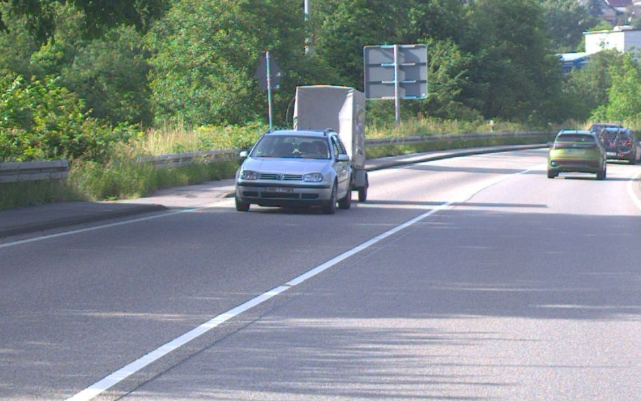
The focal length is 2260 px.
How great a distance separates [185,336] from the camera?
55.2ft

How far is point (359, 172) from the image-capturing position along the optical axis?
4008cm

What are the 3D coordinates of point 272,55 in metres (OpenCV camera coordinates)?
(-1.56, -4.66, 73.49)

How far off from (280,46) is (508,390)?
200ft

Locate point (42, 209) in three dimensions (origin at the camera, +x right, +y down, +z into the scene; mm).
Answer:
(-4288, 133, 35093)

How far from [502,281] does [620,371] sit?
8810mm

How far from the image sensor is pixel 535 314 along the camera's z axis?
1916 cm

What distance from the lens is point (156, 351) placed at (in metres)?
15.6

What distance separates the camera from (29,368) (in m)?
14.4

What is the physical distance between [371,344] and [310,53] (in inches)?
2330

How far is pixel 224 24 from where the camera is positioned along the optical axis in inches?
2920

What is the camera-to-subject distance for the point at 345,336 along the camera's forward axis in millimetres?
16913

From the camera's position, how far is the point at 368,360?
15.3m

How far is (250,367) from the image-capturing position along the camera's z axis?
14.7 meters

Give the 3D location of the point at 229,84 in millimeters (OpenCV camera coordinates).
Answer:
(-3024, -3814, 75224)
